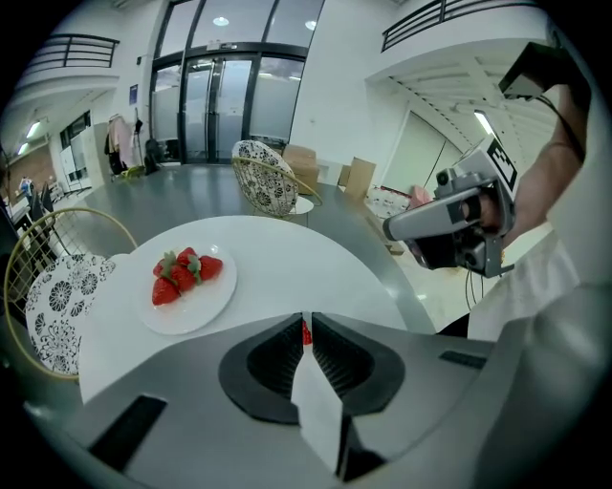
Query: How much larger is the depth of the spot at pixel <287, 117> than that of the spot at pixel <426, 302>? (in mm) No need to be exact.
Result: 922 mm
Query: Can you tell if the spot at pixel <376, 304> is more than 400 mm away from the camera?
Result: No
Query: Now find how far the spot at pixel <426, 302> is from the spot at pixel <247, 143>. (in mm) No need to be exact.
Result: 2261 mm
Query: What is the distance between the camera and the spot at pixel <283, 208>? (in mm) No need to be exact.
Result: 671 mm
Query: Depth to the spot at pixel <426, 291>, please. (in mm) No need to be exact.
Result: 1586 mm
